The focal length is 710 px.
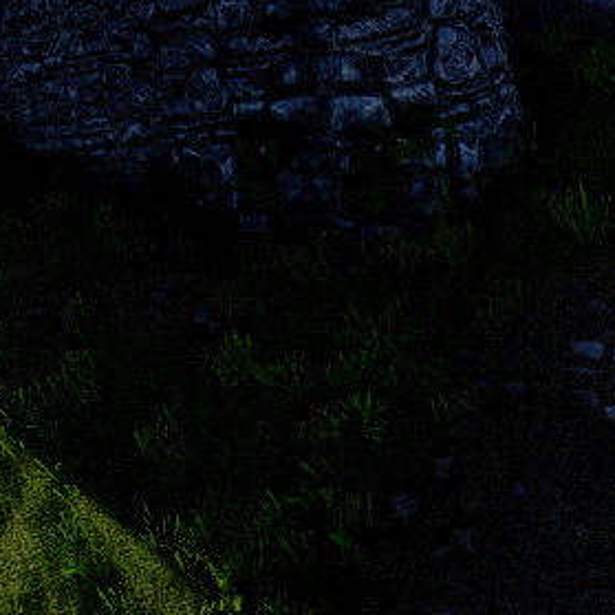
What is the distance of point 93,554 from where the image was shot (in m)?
6.46

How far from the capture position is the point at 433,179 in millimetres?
9199

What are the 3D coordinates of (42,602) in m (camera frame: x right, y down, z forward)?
(-2.58, 2.85, 6.49)

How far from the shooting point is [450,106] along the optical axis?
9125 mm

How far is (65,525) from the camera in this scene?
23.1ft

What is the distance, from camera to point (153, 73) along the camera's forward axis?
36.8 ft

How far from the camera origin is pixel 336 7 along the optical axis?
912cm

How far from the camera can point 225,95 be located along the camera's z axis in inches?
419

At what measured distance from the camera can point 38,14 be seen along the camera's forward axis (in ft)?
39.1

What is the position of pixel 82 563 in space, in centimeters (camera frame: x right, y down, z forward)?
(-217, 244, 646)

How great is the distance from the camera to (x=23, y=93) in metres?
12.7

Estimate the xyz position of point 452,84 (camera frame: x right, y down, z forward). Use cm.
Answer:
(173, -276, 910)
